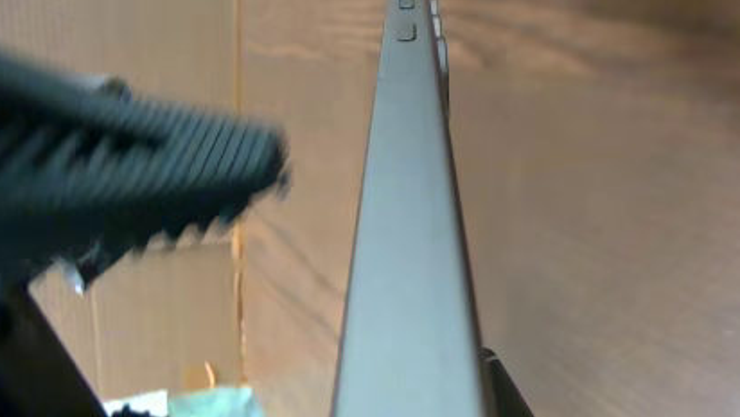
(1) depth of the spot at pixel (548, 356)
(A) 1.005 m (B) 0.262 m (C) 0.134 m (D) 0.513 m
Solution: (B)
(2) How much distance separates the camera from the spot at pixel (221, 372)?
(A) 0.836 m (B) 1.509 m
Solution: (A)
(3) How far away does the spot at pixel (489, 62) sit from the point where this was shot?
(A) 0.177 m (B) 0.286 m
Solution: (B)
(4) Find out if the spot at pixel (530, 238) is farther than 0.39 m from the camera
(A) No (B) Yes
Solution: (A)
